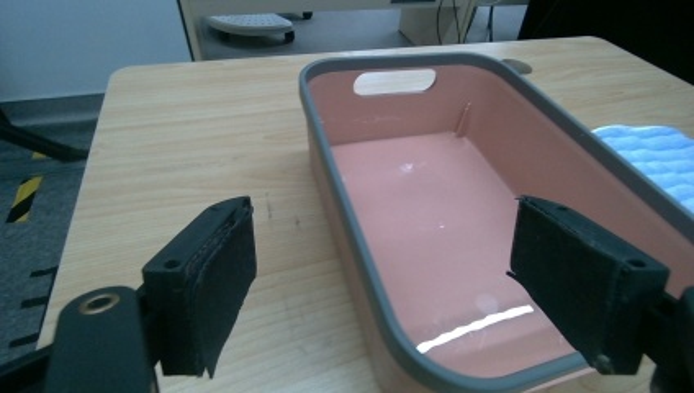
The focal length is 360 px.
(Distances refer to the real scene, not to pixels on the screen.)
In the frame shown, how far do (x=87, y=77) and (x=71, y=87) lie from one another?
0.225ft

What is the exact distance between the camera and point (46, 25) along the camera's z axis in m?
1.083

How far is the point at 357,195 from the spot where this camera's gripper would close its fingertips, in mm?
200

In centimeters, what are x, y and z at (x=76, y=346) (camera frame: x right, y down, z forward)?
(-4.0, 2.2, 5.1)

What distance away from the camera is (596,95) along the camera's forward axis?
1.592 ft

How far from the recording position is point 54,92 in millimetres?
1223

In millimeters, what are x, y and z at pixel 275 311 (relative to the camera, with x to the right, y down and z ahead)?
(-48, 76, 236)

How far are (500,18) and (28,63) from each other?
7.130ft

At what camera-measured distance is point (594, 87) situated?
503 mm

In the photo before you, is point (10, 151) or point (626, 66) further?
point (10, 151)

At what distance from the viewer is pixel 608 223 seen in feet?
0.795

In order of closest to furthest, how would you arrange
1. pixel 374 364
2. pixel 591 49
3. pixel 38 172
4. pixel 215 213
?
pixel 215 213, pixel 374 364, pixel 591 49, pixel 38 172

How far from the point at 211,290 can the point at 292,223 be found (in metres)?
0.218

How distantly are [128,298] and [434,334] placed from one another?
20.7cm

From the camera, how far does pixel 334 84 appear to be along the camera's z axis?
1.037 ft

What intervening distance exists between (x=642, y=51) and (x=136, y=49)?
1634 mm

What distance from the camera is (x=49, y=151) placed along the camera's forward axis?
1.102 metres

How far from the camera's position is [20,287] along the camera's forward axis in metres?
0.856

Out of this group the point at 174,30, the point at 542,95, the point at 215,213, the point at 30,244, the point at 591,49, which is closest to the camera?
the point at 215,213

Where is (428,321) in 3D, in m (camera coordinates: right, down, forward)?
(0.054, 0.084, 0.237)

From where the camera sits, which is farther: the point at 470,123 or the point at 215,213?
the point at 470,123

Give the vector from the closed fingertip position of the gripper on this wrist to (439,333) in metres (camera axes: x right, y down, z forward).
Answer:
(0.051, 0.082, 0.119)

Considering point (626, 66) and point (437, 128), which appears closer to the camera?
point (437, 128)

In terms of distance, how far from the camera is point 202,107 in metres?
0.395

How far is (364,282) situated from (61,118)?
1.558m

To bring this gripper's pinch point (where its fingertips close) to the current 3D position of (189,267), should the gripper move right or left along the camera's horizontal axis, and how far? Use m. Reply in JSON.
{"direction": "left", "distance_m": 0.038}

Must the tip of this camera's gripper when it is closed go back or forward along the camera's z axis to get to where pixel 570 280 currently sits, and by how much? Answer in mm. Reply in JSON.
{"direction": "back", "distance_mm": 36}
